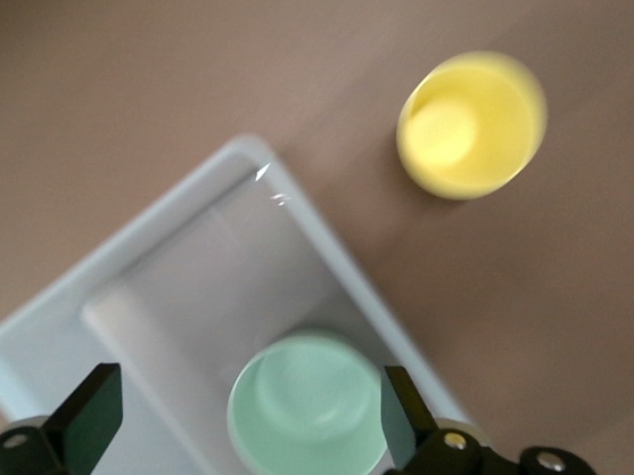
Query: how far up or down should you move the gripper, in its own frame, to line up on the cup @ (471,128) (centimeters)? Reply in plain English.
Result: The up/down move of the end effector in its own frame that lines it up with the cup @ (471,128) is 10.6 centimeters up.
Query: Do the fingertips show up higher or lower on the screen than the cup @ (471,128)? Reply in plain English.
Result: The fingertips are lower in the 2D image.
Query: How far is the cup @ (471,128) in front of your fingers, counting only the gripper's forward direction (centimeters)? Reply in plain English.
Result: Measured along the approach axis, the fingertips are short of the cup @ (471,128) by 17.1 centimeters.
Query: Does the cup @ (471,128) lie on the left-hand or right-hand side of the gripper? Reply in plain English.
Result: To reach the cup @ (471,128), the hand has to go right.
